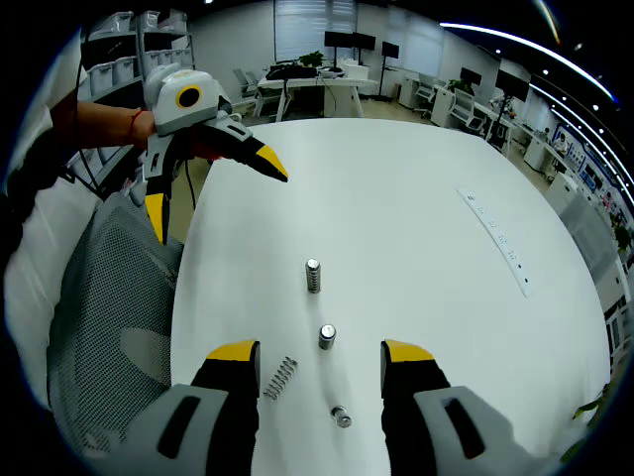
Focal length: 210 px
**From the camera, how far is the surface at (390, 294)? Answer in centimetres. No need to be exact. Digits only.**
26

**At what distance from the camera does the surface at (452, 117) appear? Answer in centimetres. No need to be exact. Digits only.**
253

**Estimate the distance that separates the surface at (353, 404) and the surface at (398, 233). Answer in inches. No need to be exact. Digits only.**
10

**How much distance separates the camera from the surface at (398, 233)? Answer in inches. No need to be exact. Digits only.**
13

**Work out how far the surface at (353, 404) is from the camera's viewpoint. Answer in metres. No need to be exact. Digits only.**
0.17

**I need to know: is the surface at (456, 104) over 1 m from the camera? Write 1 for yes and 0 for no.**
1

